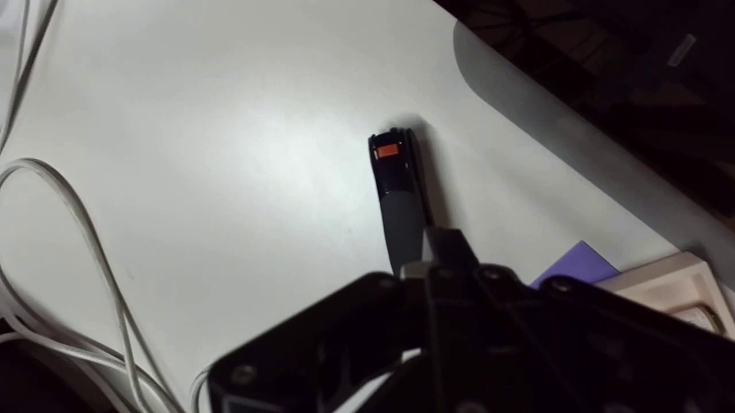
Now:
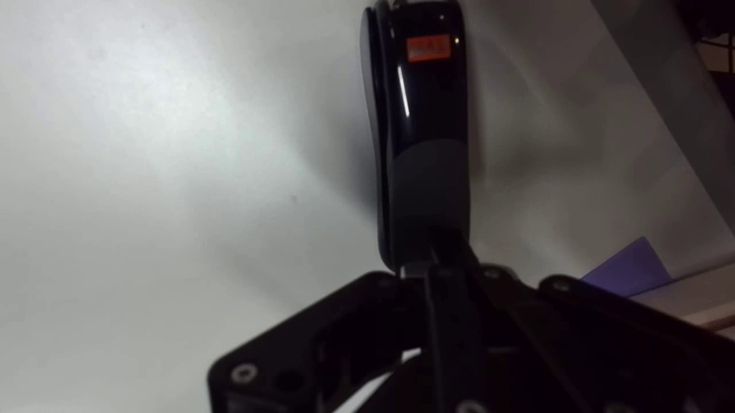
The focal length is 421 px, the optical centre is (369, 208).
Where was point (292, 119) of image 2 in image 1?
[347, 186]
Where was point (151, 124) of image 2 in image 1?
[286, 195]
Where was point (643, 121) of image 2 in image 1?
[553, 165]
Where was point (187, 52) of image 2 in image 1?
[299, 161]
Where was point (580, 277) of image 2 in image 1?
[542, 271]
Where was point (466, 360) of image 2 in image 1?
on the gripper
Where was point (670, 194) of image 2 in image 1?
[593, 210]
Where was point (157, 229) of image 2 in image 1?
[290, 247]
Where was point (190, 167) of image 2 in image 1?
[303, 214]
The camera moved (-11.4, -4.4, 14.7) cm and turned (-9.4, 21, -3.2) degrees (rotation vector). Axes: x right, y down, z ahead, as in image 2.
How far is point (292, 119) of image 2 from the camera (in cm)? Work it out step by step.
In image 1: (347, 186)
Lens distortion: small
Without the rotation = (347, 186) rotated by (9.4, -21, 3.2) degrees = (182, 103)
Disparity in x = 182 - 292 = -110 px
Pixels from centre = 182 - 369 = -187 px
Depth = (focal length * move right - pixels from centre * move ahead) / disparity = (421 * (-11.4) - (-187) * 14.7) / (-110) = (-4799.4 - (-2748.9)) / (-110) = -2050.5 / (-110) = 18.6 cm
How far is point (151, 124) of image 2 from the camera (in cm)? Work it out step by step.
In image 1: (286, 195)
Lens distortion: small
Without the rotation = (286, 195) rotated by (9.4, -21, 3.2) degrees = (103, 106)
Disparity in x = 103 - 151 = -48 px
Pixels from centre = 103 - 369 = -266 px
Depth = (focal length * move right - pixels from centre * move ahead) / disparity = (421 * (-11.4) - (-266) * 14.7) / (-48) = (-4799.4 - (-3910.2)) / (-48) = -889.2 / (-48) = 18.5 cm
